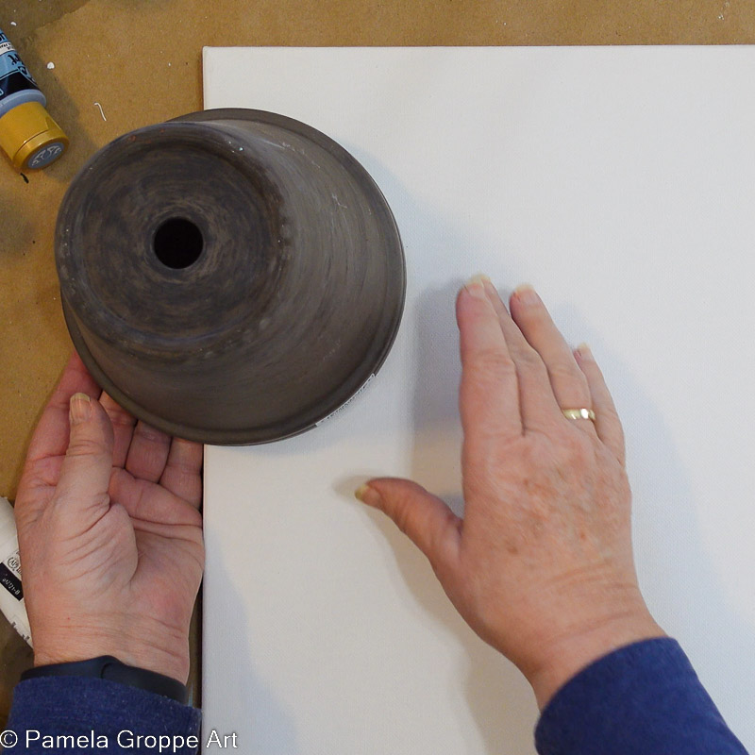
Of point (717, 438) and the gray ceramic pot @ (228, 274), the one nearer the lens is the gray ceramic pot @ (228, 274).
Measured in 3D, the distance from the gray ceramic pot @ (228, 274) to point (20, 258) is 206 mm.
The camera is separated from point (462, 119) by 515 mm.
Taking depth into account, point (612, 617) and point (462, 119) are 264 mm apart.
Point (20, 258) is at a depth of 539 mm.
